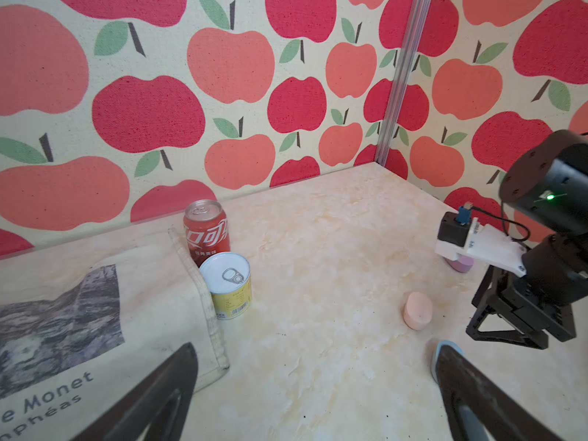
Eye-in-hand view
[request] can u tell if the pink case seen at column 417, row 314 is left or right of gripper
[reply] right
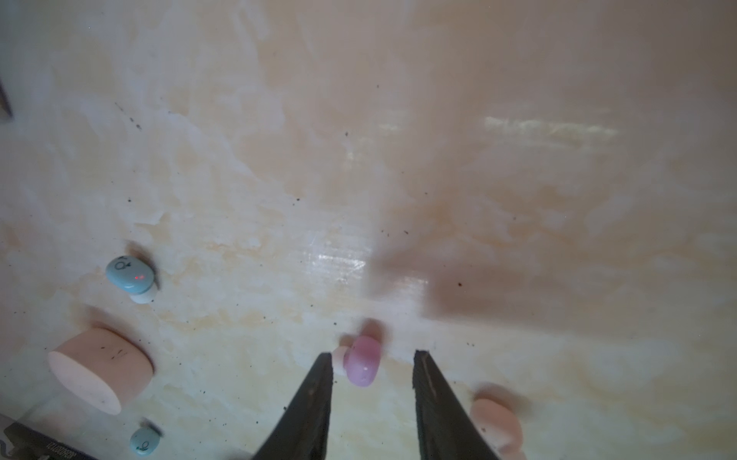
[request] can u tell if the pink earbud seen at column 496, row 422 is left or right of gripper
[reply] right
